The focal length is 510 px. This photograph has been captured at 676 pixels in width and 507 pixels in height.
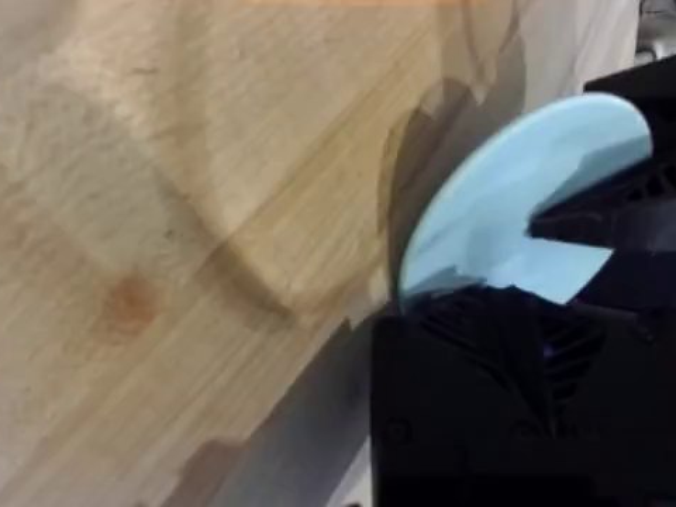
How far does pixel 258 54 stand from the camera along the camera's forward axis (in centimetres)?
10.9

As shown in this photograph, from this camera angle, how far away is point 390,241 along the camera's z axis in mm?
162

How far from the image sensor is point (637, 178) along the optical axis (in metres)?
0.18

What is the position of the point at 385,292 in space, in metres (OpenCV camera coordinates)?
(0.015, 0.012, 0.159)

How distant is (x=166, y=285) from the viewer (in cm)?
9.8

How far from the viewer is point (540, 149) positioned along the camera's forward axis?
0.555ft

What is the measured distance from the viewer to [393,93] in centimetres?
15.9

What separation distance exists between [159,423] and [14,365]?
3.2 centimetres

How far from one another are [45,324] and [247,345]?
4.7 cm

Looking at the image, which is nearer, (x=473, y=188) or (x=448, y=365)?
(x=448, y=365)

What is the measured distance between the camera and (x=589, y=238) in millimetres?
183

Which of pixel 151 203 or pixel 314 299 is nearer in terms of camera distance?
pixel 151 203

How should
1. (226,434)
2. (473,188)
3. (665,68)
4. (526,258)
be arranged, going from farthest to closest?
(665,68), (526,258), (473,188), (226,434)

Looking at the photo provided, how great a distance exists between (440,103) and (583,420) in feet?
0.39

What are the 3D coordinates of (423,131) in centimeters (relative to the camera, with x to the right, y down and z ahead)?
(3.0, -4.3, 18.0)

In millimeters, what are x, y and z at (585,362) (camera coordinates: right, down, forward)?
(71, 31, 144)

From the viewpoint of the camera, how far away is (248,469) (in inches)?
4.99

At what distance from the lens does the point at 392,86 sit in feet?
0.52

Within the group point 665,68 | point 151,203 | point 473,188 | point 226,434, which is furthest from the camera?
point 665,68

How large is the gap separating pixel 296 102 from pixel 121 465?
84mm

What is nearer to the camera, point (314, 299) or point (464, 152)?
point (314, 299)
